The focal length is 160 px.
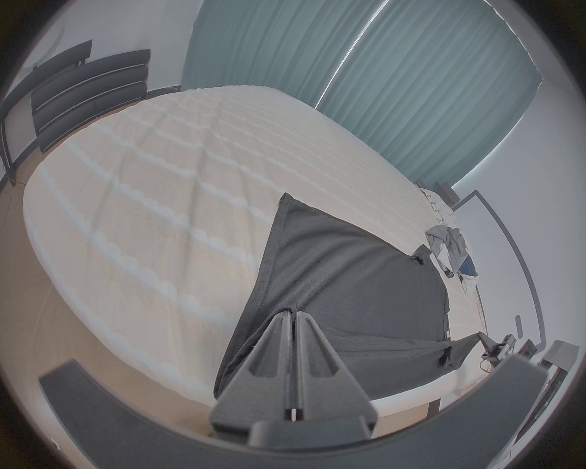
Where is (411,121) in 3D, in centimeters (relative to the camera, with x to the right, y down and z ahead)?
(107.7, -102.7, 101.8)

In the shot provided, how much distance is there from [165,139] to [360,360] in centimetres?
49.6

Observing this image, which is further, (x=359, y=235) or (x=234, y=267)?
(x=359, y=235)

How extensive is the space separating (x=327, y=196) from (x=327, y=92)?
1.383 m

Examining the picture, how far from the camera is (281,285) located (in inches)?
7.52

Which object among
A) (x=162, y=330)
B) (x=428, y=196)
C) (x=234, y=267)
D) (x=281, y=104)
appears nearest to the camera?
(x=162, y=330)

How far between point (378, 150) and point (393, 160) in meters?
0.193

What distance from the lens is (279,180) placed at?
30.5 cm

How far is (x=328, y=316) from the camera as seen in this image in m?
0.193

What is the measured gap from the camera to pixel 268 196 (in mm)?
269

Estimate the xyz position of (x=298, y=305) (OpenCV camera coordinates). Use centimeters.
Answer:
(0.7, 8.6, 18.5)

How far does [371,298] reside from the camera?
0.243 m

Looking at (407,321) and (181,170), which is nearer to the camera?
(181,170)

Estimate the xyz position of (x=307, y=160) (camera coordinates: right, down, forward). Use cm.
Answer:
(4.1, -20.3, 40.8)

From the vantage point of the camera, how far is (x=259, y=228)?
8.92 inches

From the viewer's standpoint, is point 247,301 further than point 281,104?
No

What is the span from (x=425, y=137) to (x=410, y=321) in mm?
1707

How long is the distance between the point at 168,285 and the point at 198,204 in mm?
115

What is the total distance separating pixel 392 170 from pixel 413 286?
982 mm

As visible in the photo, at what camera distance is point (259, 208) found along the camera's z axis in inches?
9.68

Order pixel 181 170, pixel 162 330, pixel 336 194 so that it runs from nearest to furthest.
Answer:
pixel 162 330, pixel 181 170, pixel 336 194

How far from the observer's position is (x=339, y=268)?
244 mm

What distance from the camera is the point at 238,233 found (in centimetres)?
20.8
